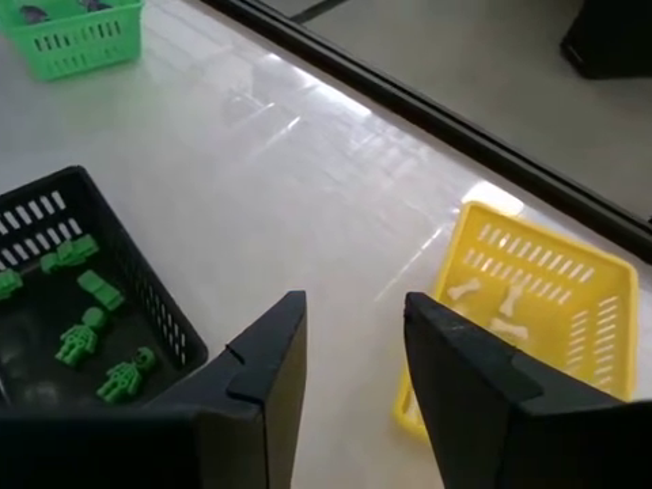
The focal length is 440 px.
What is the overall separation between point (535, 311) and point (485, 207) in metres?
0.086

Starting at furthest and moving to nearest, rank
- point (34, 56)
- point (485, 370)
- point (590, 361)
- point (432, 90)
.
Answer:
point (432, 90) > point (34, 56) > point (590, 361) > point (485, 370)

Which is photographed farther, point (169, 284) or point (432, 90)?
point (432, 90)

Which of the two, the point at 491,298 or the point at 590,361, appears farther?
the point at 491,298

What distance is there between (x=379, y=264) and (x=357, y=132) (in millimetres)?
137

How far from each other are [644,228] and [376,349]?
245mm

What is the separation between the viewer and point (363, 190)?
0.358 meters

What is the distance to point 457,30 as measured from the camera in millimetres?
2114

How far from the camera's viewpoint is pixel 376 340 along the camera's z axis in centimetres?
28.9

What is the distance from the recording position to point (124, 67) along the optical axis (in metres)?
0.406

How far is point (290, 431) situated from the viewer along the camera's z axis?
0.078 meters

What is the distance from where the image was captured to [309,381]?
0.269 meters

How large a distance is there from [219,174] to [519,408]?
32.0 cm

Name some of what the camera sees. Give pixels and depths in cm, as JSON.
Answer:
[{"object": "yellow basket", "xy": [531, 291], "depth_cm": 30.8}, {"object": "black basket", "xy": [22, 306], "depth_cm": 26.8}]

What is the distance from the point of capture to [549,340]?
29.6cm

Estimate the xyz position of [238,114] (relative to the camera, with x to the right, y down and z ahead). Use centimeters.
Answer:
(-7.8, -11.5, 39.0)

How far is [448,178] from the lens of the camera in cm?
37.7

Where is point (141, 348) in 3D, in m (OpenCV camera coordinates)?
(-0.109, 0.062, 0.262)
